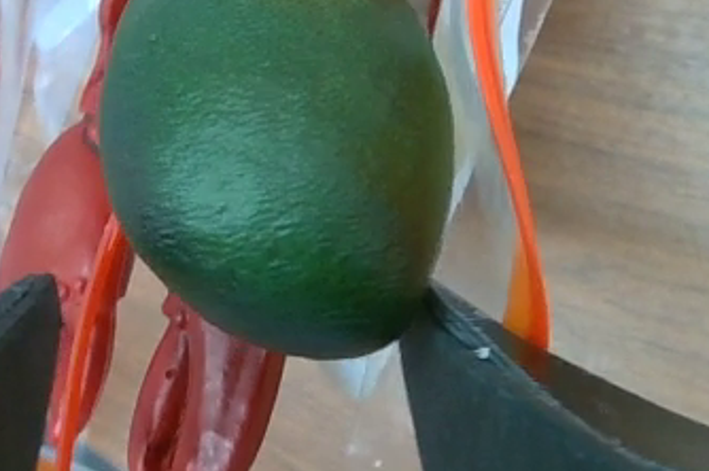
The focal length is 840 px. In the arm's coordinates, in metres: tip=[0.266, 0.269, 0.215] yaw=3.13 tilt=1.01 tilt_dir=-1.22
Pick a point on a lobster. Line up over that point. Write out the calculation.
Lobster: pixel (211, 385)
Going straight down, the gripper lands at: (223, 291)
Gap right in the picture ~ -0.008 m
Gap up in the picture ~ -0.018 m
Picture right, in the arm's axes = (cos(yaw), sin(yaw)) = (cos(3.13), sin(3.13)) = (-1.000, 0.012)
Picture up, in the arm's axes = (-sin(yaw), cos(yaw)) = (-0.012, -1.000)
Move = gap right * picture right + gap up * picture up = -0.008 * (-1.000, 0.012) + (-0.018) * (-0.012, -1.000) = (0.008, 0.018) m
Target = tip + move = (0.266, 0.269) + (0.008, 0.018) = (0.274, 0.287) m
Length of the move = sqrt(0.008**2 + 0.018**2) = 0.01970 m
Already lined up (within 0.02 m)? 0.01970 < 0.02, so yes
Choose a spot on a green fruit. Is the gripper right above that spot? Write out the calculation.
Green fruit: pixel (279, 141)
Going straight down, the gripper lands at: (223, 291)
Gap right in the picture ~ 0.024 m
Gap up in the picture ~ 0.024 m
Picture right, in the arm's axes = (cos(yaw), sin(yaw)) = (cos(3.13), sin(3.13)) = (-1.000, 0.012)
Picture up, in the arm's axes = (-sin(yaw), cos(yaw)) = (-0.012, -1.000)
Move = gap right * picture right + gap up * picture up = 0.024 * (-1.000, 0.012) + 0.024 * (-0.012, -1.000) = (-0.024, -0.024) m
Target = tip + move = (0.266, 0.269) + (-0.024, -0.024) = (0.242, 0.245) m
Length of the move = sqrt((-0.024)**2 + (-0.024)**2) = 0.034 m
Lined up (within 0.02 m)? 0.034 >= 0.02, so no
